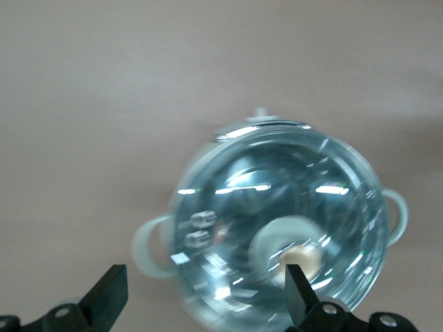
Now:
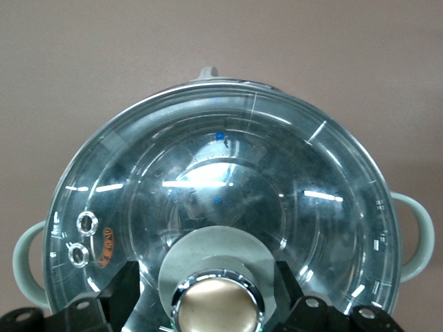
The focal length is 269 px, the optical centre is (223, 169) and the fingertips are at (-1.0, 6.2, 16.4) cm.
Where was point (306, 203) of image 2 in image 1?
[319, 197]
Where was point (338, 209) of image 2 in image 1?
[344, 199]
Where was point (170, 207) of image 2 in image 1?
[237, 203]
